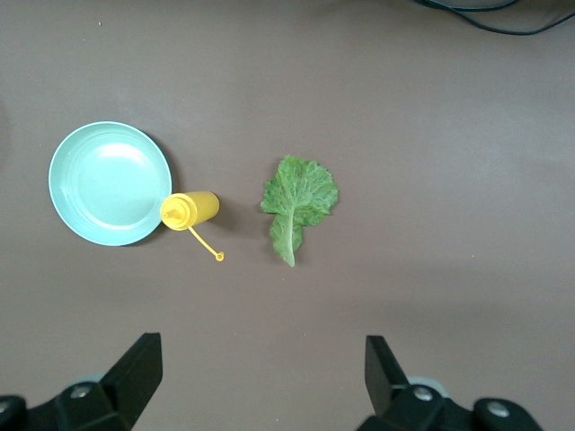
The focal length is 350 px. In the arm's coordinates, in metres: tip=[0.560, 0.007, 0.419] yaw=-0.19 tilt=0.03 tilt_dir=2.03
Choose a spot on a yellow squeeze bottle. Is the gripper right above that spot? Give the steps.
Yellow squeeze bottle: pixel (184, 210)
Going straight down, the gripper lands at: (285, 232)
Error right in the picture ≈ -0.121 m
Error up in the picture ≈ 0.046 m
Picture right, in the arm's axes = (cos(yaw), sin(yaw)) = (cos(-0.19), sin(-0.19)) = (0.982, -0.189)
Picture up, in the arm's axes = (-sin(yaw), cos(yaw)) = (0.189, 0.982)
Move = error right × picture right + error up × picture up = -0.121 × (0.982, -0.189) + 0.046 × (0.189, 0.982) = (-0.110, 0.068) m
Goal = tip + move = (0.560, 0.007) + (-0.110, 0.068) = (0.450, 0.075) m
Length of the move = √((-0.110)² + 0.068²) = 0.129 m
Lined up (within 0.02 m)? 0.129 ≥ 0.02, so no
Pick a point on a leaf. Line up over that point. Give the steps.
Leaf: pixel (300, 193)
Going straight down, the gripper lands at: (285, 232)
Error right in the picture ≈ 0.024 m
Error up in the picture ≈ 0.062 m
Picture right, in the arm's axes = (cos(yaw), sin(yaw)) = (cos(-0.19), sin(-0.19)) = (0.982, -0.189)
Picture up, in the arm's axes = (-sin(yaw), cos(yaw)) = (0.189, 0.982)
Move = error right × picture right + error up × picture up = 0.024 × (0.982, -0.189) + 0.062 × (0.189, 0.982) = (0.035, 0.056) m
Goal = tip + move = (0.560, 0.007) + (0.035, 0.056) = (0.595, 0.063) m
Length of the move = √(0.035² + 0.056²) = 0.066 m
Lined up before the move (within 0.02 m)? 0.066 ≥ 0.02, so no
